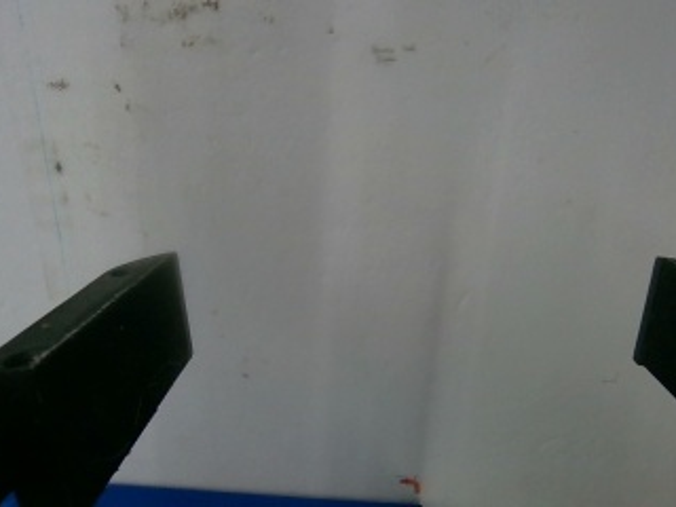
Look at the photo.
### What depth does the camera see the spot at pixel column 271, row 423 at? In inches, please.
8.4 in

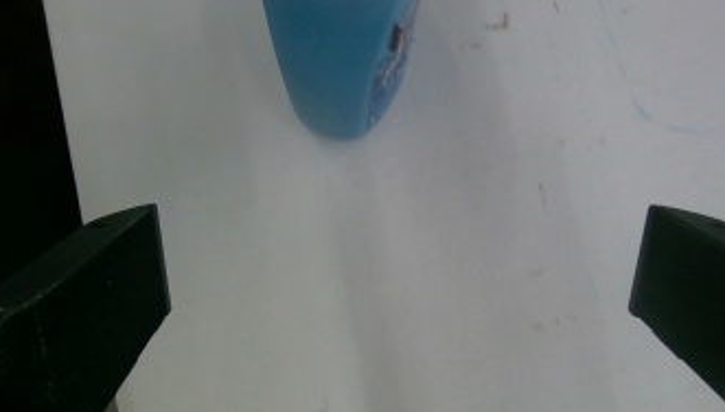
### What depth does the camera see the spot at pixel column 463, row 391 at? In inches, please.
9.6 in

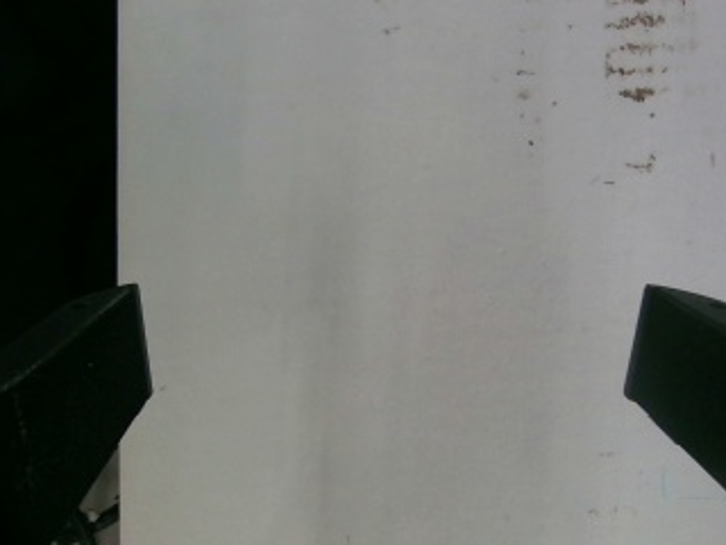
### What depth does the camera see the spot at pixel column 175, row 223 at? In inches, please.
8.5 in

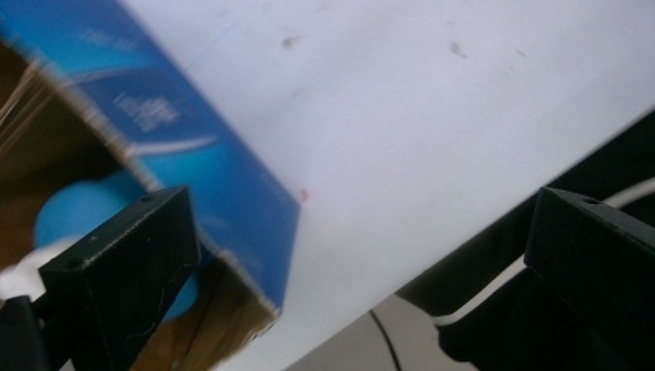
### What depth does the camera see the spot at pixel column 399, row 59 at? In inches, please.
11.4 in

